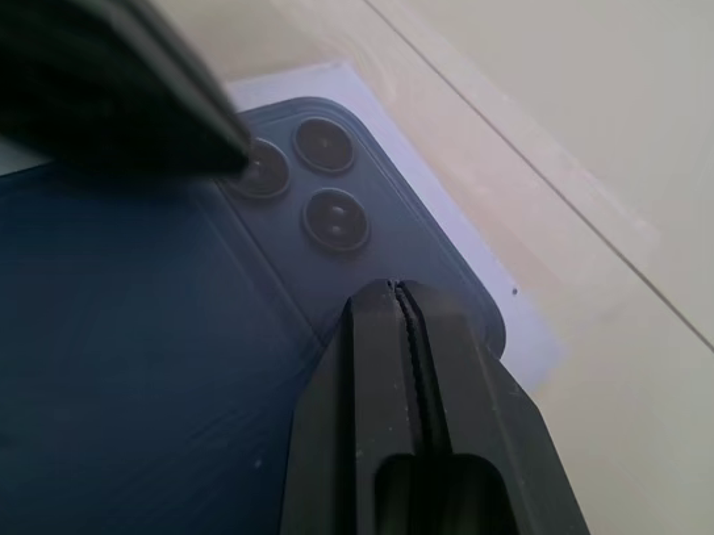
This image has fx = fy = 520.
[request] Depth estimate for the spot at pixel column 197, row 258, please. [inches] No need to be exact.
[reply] The estimated depth of the spot at pixel column 197, row 258 from the camera is 4 inches.
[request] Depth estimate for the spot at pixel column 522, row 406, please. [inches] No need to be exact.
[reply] The estimated depth of the spot at pixel column 522, row 406 from the camera is 3 inches.
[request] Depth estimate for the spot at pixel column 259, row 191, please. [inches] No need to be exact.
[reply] The estimated depth of the spot at pixel column 259, row 191 from the camera is 4 inches.
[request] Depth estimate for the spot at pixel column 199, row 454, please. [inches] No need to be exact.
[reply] The estimated depth of the spot at pixel column 199, row 454 from the camera is 3 inches.
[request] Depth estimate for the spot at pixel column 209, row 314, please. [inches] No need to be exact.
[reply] The estimated depth of the spot at pixel column 209, row 314 from the camera is 4 inches.
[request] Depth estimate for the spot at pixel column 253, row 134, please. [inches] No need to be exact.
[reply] The estimated depth of the spot at pixel column 253, row 134 from the camera is 5 inches.
